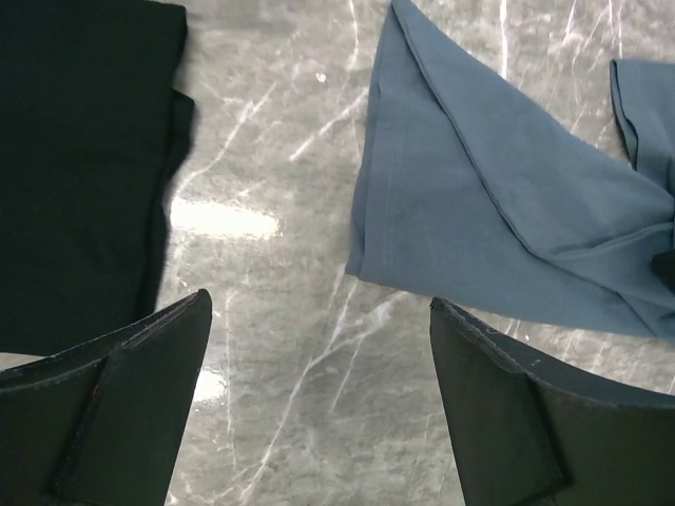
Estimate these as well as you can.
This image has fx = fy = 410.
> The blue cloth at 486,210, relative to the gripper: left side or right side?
That's right.
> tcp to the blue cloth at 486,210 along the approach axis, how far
Roughly 15.3 cm.
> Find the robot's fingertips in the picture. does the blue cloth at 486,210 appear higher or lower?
The blue cloth at 486,210 is higher in the picture.
